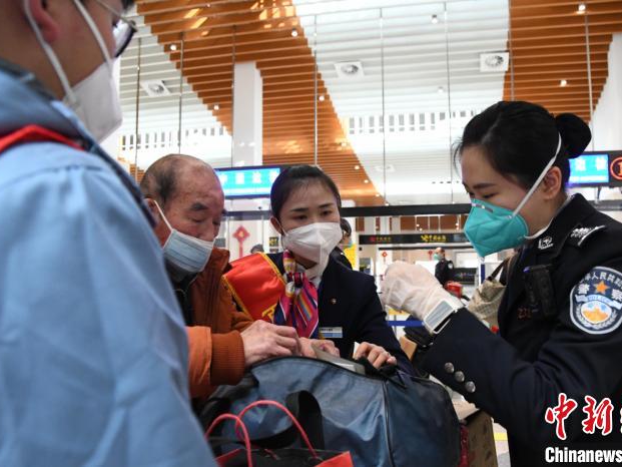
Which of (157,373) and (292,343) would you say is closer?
(157,373)

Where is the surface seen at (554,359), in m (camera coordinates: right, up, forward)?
(0.57, -0.29, 1.11)

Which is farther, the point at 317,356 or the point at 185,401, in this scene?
the point at 317,356

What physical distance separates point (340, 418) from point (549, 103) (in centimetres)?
1062

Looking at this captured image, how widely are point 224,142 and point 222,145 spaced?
0.13 metres

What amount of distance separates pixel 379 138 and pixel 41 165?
11520 mm

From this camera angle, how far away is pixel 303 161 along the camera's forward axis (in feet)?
45.5

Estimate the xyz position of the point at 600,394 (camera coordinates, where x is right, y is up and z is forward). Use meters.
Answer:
(0.64, -0.36, 1.06)

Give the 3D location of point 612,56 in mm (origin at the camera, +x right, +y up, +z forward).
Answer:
(4994, 2928, 7882)

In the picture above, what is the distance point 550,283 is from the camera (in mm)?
1171

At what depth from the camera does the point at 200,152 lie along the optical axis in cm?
1210

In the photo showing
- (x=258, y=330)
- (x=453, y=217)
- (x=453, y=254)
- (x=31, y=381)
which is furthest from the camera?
(x=453, y=217)

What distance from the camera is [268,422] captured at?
0.92 meters

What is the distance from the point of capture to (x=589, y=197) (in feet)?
28.1

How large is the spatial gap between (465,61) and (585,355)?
339 inches

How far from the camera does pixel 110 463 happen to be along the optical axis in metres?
0.37

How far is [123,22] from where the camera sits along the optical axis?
0.72 m

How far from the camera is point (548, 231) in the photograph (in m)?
1.33

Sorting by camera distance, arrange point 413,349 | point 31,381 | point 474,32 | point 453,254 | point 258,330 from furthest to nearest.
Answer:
1. point 453,254
2. point 474,32
3. point 413,349
4. point 258,330
5. point 31,381

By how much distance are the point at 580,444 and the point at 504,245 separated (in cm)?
62

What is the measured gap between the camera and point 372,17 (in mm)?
7604

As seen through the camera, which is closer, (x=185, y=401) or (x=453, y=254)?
(x=185, y=401)

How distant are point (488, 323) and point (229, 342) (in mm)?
1154
